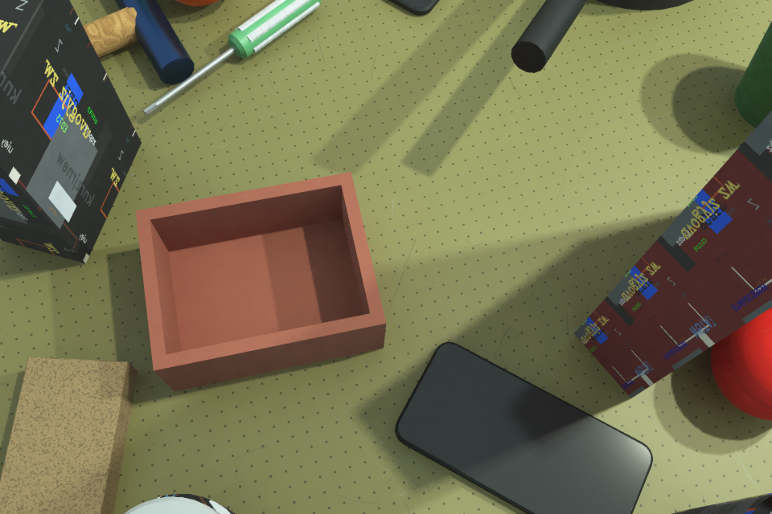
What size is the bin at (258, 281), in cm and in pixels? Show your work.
True span ≈ 13.4 cm
Endpoints: (146, 302), (370, 261)
Apparent span = √((370 − 146)² + (302 − 261)²) = 228 px
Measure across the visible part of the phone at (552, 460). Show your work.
True span ≈ 14.8 cm
Endpoints: (415, 387), (635, 504)
Apparent span = √((635 − 415)² + (504 − 387)²) = 249 px
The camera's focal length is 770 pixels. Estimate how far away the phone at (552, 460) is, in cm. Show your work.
Depth = focal length × true span ÷ apparent span = 770 × 14.8 ÷ 249 = 45.8 cm
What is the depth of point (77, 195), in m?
0.482
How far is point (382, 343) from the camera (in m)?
0.492
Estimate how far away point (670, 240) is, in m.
0.359
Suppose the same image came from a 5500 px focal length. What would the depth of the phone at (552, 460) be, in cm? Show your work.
Depth = focal length × true span ÷ apparent span = 5500 × 14.8 ÷ 249 = 326.9 cm
